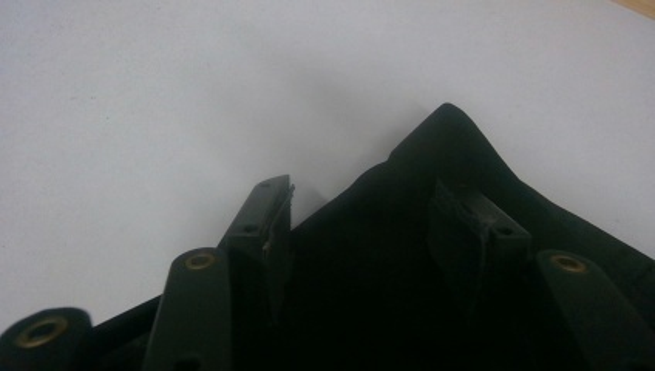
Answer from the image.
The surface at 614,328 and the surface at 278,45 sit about 5.3 inches from each other.
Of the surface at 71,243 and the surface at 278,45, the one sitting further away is the surface at 278,45.
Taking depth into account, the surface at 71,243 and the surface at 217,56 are 3.4 inches apart.
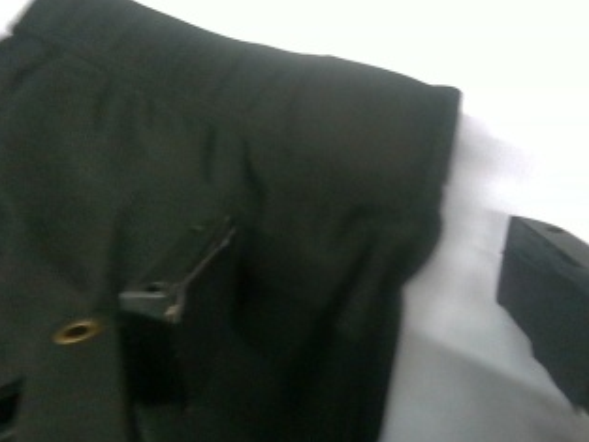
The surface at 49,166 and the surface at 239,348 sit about 4.0 inches from each other.
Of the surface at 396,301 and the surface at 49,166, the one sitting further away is the surface at 49,166.
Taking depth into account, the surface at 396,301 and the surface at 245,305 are 1.5 inches apart.
